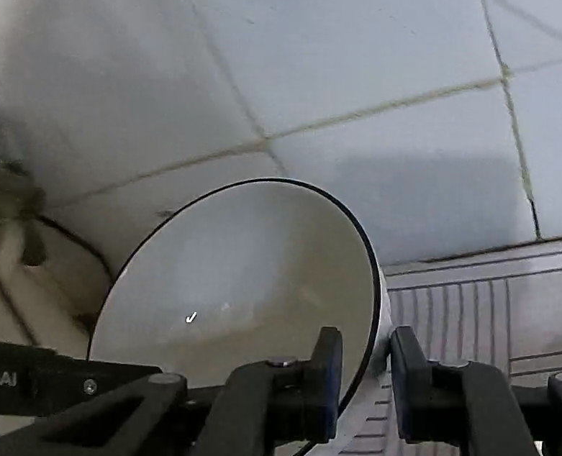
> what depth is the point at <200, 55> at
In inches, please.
Approximately 12 in.
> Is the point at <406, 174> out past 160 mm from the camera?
Yes.
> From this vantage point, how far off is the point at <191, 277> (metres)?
Approximately 0.21 m.
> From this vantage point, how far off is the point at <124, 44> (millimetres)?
Approximately 305 mm.
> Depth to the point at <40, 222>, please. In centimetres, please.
Approximately 43 cm.
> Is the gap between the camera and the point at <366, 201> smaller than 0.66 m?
Yes.
